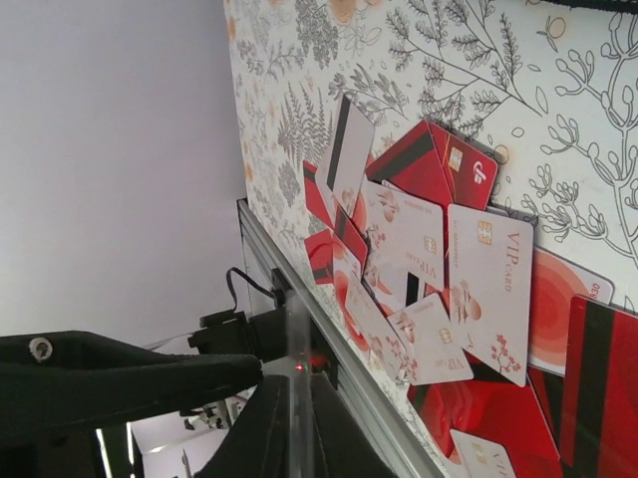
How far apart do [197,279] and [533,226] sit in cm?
72.7

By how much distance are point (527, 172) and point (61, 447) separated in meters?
0.20

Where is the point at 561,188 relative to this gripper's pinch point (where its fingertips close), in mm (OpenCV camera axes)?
(102, -55, 83)

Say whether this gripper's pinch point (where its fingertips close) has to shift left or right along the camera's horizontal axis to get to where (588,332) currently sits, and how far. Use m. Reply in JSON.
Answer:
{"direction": "right", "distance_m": 0.114}

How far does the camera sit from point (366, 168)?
12.50 inches

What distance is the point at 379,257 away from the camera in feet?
1.08

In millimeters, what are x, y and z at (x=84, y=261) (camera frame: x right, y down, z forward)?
(-407, 39, 713)

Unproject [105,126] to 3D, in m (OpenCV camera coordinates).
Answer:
(-0.325, -0.170, 0.629)

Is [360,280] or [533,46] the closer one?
[533,46]

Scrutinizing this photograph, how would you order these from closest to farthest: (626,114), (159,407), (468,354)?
(159,407)
(626,114)
(468,354)

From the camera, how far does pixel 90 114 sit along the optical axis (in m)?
0.61

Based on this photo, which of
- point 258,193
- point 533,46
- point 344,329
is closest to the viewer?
point 533,46

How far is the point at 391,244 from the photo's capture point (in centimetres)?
30.7

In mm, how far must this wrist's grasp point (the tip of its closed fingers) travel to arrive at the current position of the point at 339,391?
423

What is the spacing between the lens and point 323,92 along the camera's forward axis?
1.170 feet

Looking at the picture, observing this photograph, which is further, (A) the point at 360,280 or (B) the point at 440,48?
(A) the point at 360,280

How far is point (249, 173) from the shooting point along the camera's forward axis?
66.0 centimetres

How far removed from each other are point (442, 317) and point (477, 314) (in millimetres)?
34

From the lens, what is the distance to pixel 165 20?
59.7 centimetres

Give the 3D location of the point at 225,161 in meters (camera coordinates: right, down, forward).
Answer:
(-0.164, -0.135, 0.740)

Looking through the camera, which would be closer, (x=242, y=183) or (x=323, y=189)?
(x=323, y=189)

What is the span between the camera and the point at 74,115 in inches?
23.76

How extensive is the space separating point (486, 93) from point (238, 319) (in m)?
0.40

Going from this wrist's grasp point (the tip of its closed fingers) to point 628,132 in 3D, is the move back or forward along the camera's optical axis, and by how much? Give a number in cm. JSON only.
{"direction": "forward", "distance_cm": 5.5}

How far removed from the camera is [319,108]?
1.221ft

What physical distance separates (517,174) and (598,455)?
4.95 inches

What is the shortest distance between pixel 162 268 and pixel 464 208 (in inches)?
26.54
